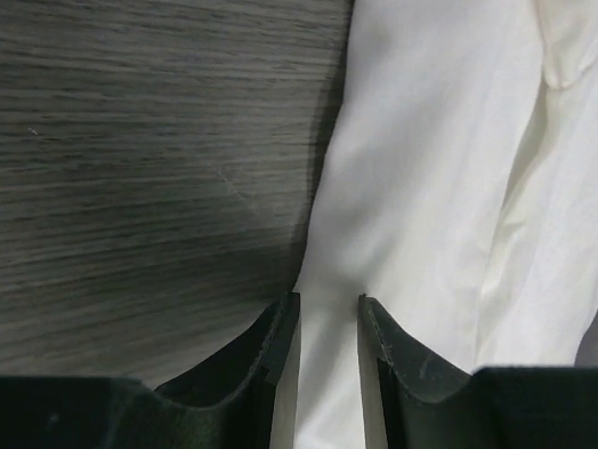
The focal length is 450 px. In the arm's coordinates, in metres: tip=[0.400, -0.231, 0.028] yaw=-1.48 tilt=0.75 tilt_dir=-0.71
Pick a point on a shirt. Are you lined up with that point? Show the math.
Shirt: at (451, 177)
Going straight down, the gripper lands at: (320, 297)
Gap right in the picture ≈ 0.053 m
Gap up in the picture ≈ 0.035 m
Picture right, in the arm's axes = (cos(yaw), sin(yaw)) = (cos(-1.48), sin(-1.48)) = (0.091, -0.996)
Picture up, in the arm's axes = (-sin(yaw), cos(yaw)) = (0.996, 0.091)
Move = gap right × picture right + gap up × picture up = 0.053 × (0.091, -0.996) + 0.035 × (0.996, 0.091) = (0.040, -0.050) m
Goal = tip + move = (0.400, -0.231) + (0.040, -0.050) = (0.440, -0.281) m
Distance to move = √(0.040² + (-0.050)²) = 0.064 m
Lined up (within 0.02 m)? 0.064 ≥ 0.02, so no
